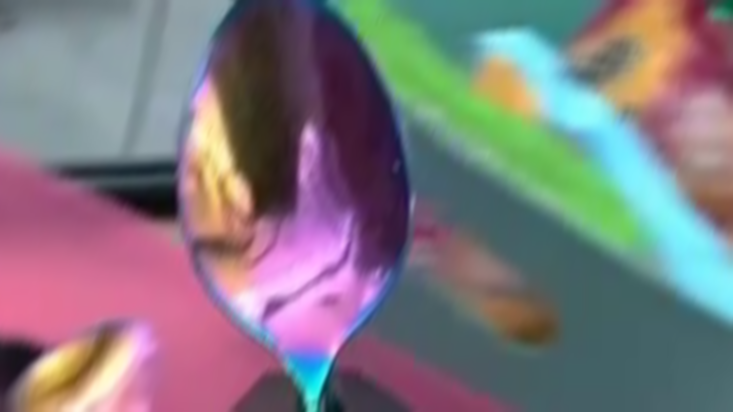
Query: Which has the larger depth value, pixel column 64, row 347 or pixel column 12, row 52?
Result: Pixel column 12, row 52.
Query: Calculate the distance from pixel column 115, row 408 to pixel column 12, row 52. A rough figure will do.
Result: Around 2.12 metres.
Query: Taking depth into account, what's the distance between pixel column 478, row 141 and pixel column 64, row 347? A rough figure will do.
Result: Around 0.13 metres.
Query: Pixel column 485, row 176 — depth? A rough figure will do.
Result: Around 0.18 metres.
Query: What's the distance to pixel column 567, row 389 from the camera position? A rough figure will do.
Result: Around 0.19 metres.
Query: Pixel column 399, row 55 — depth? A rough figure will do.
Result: Around 0.21 metres.
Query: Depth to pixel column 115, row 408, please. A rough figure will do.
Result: Around 0.20 metres.
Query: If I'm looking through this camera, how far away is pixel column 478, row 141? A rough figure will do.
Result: Around 0.20 metres.
